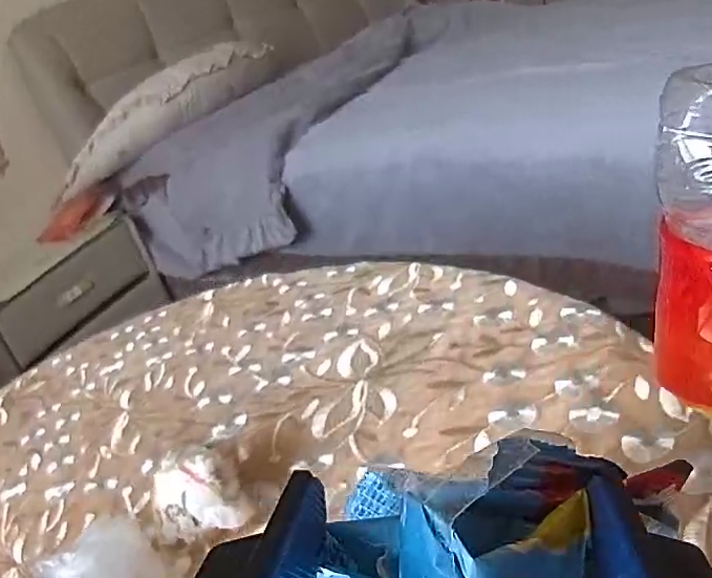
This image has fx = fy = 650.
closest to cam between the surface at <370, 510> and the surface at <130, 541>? The surface at <370, 510>
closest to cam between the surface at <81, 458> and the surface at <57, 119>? The surface at <81, 458>
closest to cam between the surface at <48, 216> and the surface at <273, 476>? The surface at <273, 476>
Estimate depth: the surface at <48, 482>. 41.7 cm
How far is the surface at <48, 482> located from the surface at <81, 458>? 3.1 cm
